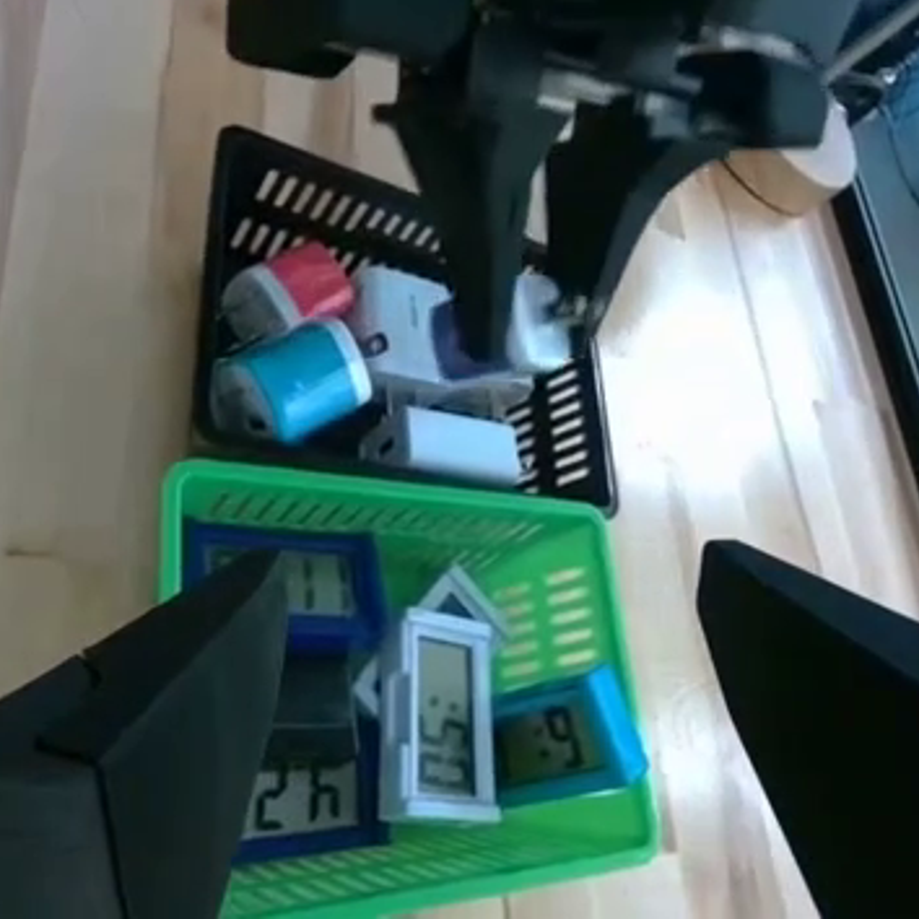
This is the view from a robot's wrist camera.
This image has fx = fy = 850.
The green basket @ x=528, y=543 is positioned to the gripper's right.
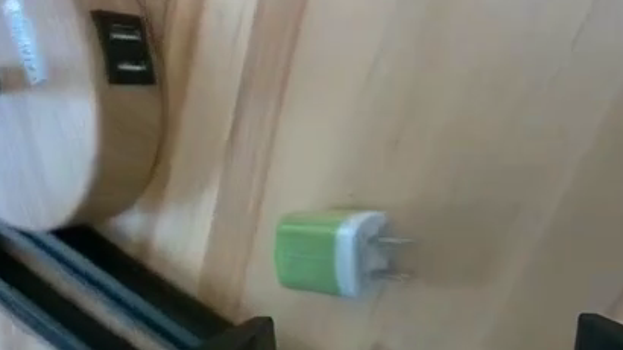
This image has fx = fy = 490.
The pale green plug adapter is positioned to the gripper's left.
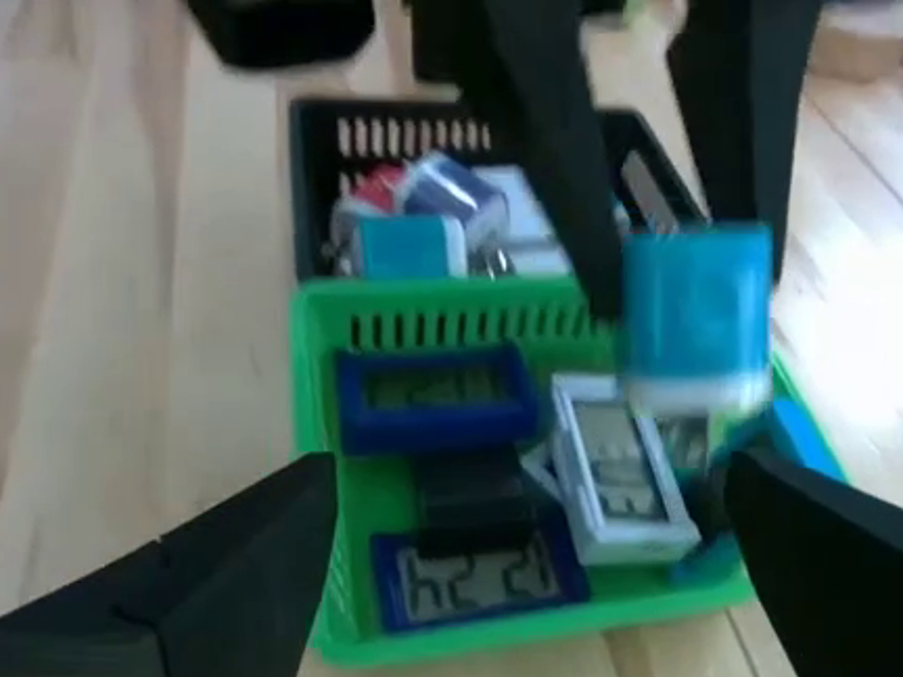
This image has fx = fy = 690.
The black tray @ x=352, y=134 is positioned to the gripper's left.
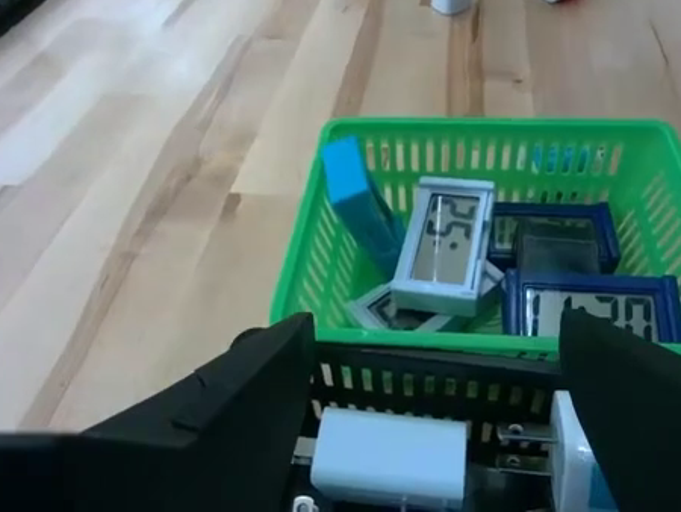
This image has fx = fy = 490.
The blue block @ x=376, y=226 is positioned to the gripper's left.
